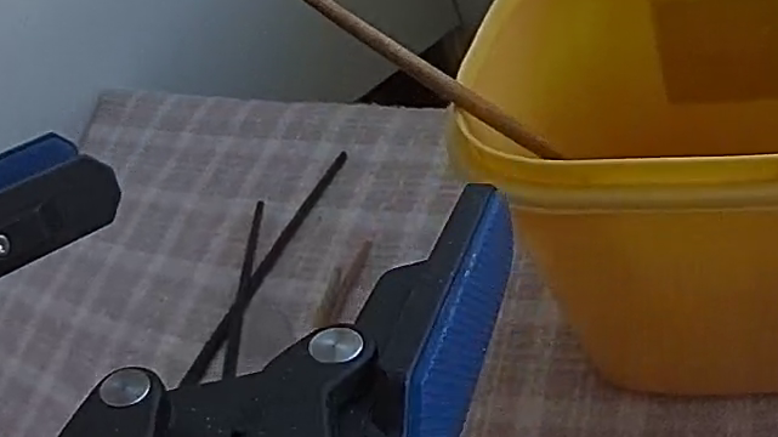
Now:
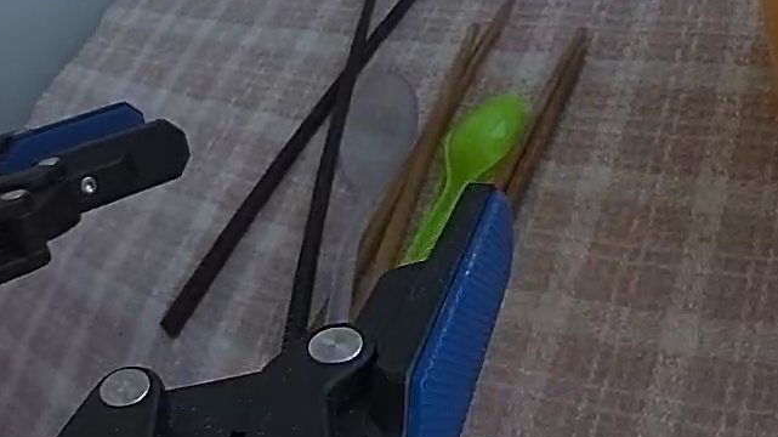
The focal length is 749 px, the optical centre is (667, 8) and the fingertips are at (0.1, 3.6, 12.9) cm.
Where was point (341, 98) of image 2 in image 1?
[234, 328]
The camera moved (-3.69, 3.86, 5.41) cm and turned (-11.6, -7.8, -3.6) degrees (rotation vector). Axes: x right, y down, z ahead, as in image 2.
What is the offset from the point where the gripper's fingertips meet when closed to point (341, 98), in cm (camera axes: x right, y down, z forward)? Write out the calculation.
In image 1: (234, 328)
Lens distortion: too large to triangulate
Depth by eye ≈ 28.0 cm
Right of the camera ≈ -13.1 cm
Down from the camera ≈ 3.6 cm
From the fingertips = (right, down, depth) − fingertips = (-13.1, 3.6, 28.0) − (0.1, 3.6, 12.9) = (-13.2, 0.0, 15.1) cm
If I closed now, would that point be between the fingertips? no
